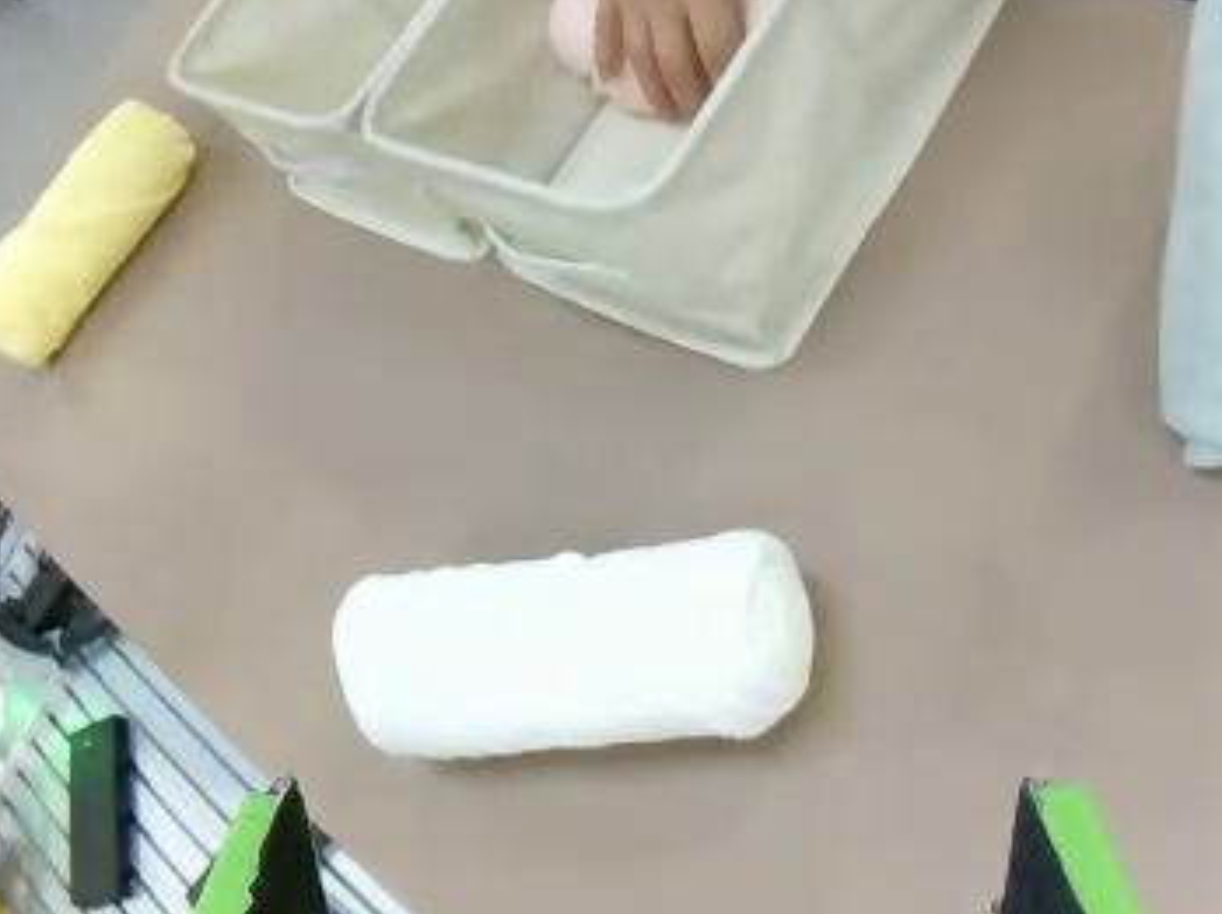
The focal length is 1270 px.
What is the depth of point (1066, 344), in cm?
55.7
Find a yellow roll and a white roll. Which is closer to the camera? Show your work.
Yellow roll: pixel (47, 274), depth ~ 88.4 cm
White roll: pixel (653, 642), depth ~ 51.1 cm
Depths: 51.1 < 88.4
Answer: white roll
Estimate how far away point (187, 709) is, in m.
0.933
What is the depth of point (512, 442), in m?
0.686
